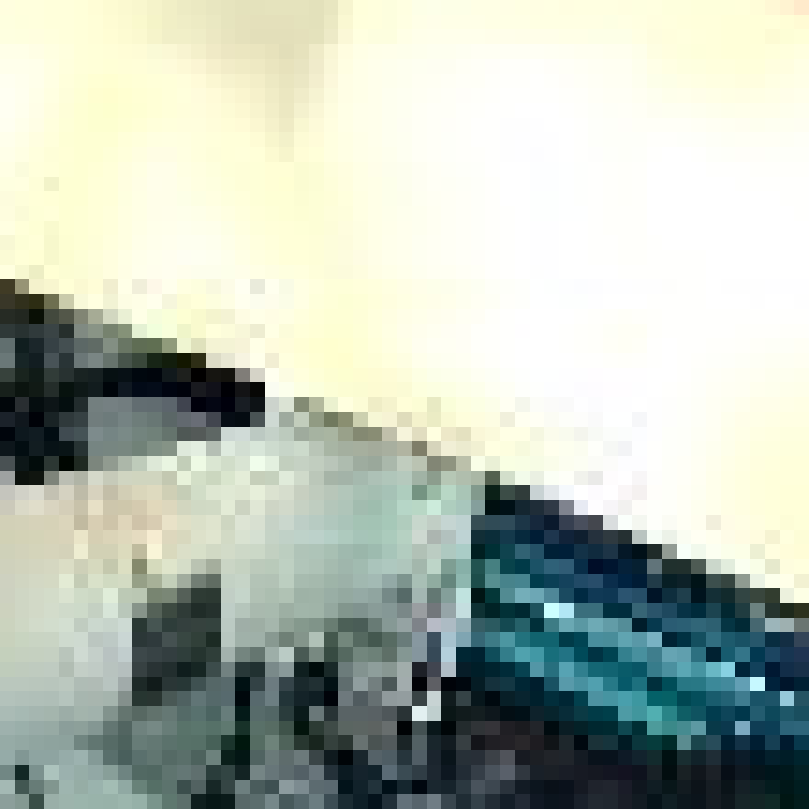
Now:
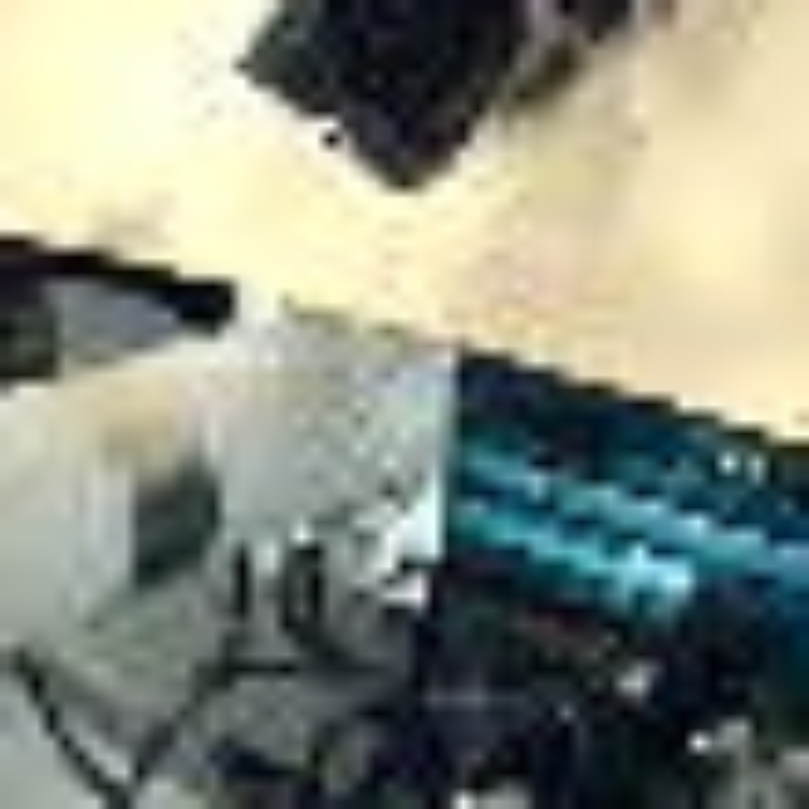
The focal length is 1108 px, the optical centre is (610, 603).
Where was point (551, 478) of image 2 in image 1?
[573, 608]
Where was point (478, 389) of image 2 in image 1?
[502, 516]
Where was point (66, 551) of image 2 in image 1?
[66, 677]
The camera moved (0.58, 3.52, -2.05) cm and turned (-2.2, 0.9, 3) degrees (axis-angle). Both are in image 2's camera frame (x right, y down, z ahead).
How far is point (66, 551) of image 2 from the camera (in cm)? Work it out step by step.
In image 1: (66, 677)
Lens distortion: too large to triangulate
Depth by eye ≈ 37.3 cm
